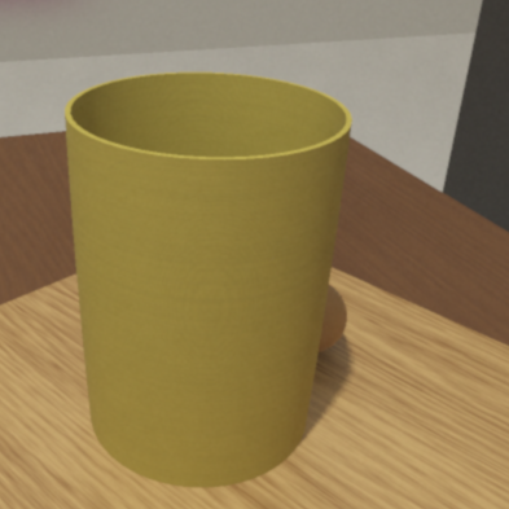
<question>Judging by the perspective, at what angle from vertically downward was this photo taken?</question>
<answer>62°</answer>
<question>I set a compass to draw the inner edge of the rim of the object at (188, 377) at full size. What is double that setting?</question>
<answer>10.5 centimeters</answer>
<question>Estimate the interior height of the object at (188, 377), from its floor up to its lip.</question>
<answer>14.2 centimeters</answer>
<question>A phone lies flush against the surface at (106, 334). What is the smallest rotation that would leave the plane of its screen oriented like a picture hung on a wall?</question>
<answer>1°</answer>
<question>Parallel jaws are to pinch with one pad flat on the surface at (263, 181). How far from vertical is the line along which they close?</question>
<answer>90°</answer>
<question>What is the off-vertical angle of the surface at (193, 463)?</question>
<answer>2°</answer>
